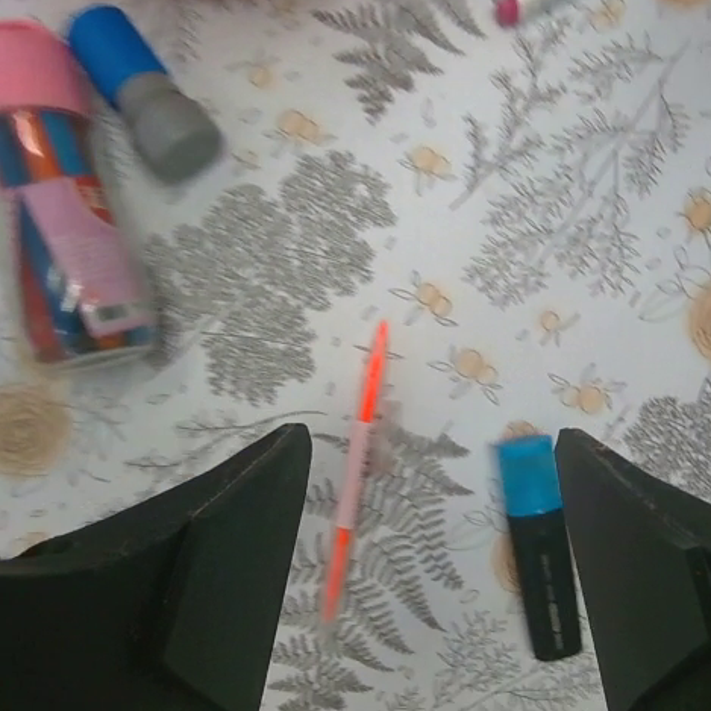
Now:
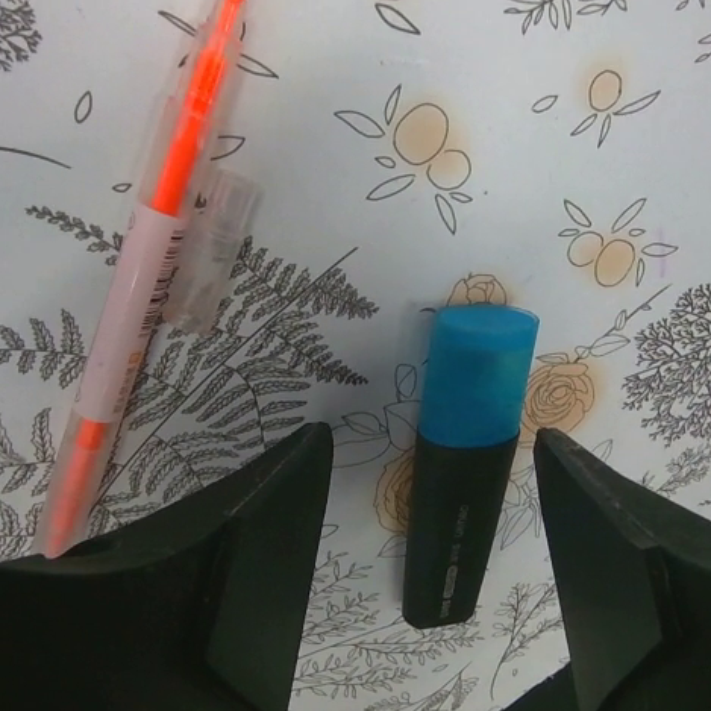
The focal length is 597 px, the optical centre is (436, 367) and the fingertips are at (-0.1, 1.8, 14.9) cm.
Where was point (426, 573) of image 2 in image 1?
[539, 616]
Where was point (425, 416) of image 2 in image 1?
[508, 504]
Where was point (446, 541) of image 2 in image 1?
[542, 585]
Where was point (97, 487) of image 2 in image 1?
[345, 574]
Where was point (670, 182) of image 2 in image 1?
[604, 352]
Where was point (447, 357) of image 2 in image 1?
[510, 462]
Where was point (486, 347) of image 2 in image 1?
[530, 452]
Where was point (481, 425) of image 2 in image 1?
[540, 499]
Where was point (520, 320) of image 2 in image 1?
[546, 438]
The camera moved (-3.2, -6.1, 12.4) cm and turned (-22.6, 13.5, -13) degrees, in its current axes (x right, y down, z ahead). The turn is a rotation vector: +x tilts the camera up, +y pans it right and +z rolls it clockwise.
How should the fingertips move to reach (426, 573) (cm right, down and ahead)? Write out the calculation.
In image 1: (539, 616)
Lens distortion: small
Corrected for the turn = (539, 616) rotated by (22.6, -13.5, 13) degrees = (366, 367)
Shift in y = 367 − 573 = -206 px
Pixels from centre = 367 − 367 = 0 px
Depth = (focal length × move down − pixels from centre × move ahead) ÷ shift = (597 × (-6.1) − 0 × 12.4) ÷ (-206) = (-3641.7 − 0) ÷ (-206) = -3641.7 ÷ (-206) = 17.7 cm
Right of the camera = (x − centre x) × depth ÷ focal length = (426 − 436) × 17.7 ÷ 597 = -0.3 cm
Down from the camera = (y − centre y) × depth ÷ focal length = (573 − 367) × 17.7 ÷ 597 = 6.1 cm
From the fingertips = (right, down, depth) − fingertips = (-0.3, 6.1, 17.7) − (-0.1, 1.8, 14.9) = (-0.2, 4.3, 2.8) cm
Between the fingers? no
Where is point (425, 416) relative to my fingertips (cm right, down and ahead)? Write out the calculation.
In image 1: (508, 504)
Lens distortion: small
Corrected for the turn = (508, 504) rotated by (22.6, -13.5, 13) degrees = (361, 263)
Shift in y = 263 − 416 = -153 px
Pixels from centre = 263 − 367 = -104 px
Depth = (focal length × move down − pixels from centre × move ahead) ÷ shift = (597 × (-6.1) − (-104) × 12.4) ÷ (-153) = (-3641.7 − (-1289.6)) ÷ (-153) = -2352.1 ÷ (-153) = 15.4 cm
Right of the camera = (x − centre x) × depth ÷ focal length = (425 − 436) × 15.4 ÷ 597 = -0.3 cm
Down from the camera = (y − centre y) × depth ÷ focal length = (416 − 367) × 15.4 ÷ 597 = 1.3 cm
From the fingertips = (right, down, depth) − fingertips = (-0.3, 1.3, 15.4) − (-0.1, 1.8, 14.9) = (-0.2, -0.5, 0.5) cm
Between the fingers? maybe
